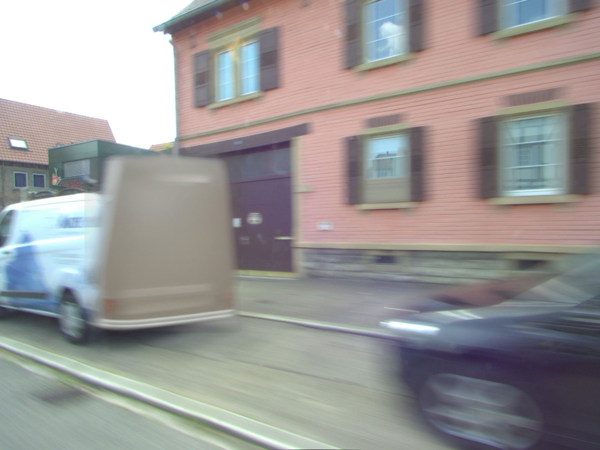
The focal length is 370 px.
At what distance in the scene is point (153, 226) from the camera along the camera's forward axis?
5.98 meters

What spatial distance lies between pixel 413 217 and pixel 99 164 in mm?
25924

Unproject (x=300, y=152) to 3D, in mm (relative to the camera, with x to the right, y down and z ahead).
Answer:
(32, -1798, 9513)

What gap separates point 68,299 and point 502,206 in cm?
741

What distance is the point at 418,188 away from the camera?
25.8 ft

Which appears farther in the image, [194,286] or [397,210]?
[397,210]

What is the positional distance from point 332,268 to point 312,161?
2633 mm

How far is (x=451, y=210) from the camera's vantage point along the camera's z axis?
7.55m

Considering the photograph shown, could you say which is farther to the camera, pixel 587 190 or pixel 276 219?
pixel 276 219

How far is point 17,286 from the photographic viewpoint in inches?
233

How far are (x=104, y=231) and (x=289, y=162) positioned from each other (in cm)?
592

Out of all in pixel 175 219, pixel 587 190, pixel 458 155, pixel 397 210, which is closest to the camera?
pixel 175 219

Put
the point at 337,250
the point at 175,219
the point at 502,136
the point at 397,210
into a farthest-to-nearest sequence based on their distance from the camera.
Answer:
the point at 337,250 → the point at 397,210 → the point at 502,136 → the point at 175,219

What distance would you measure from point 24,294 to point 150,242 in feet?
7.79

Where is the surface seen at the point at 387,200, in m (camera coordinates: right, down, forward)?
(2.04, -0.54, 8.46)

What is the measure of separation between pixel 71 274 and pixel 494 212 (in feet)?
23.7

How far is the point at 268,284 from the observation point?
8581 mm

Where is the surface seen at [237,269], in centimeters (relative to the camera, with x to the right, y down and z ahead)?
(-185, 127, 1100)

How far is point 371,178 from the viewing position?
28.4 feet

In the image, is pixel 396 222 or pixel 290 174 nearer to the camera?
pixel 396 222

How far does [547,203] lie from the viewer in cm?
661

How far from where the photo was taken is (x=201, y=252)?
5.66 m

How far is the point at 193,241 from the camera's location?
5.57 m
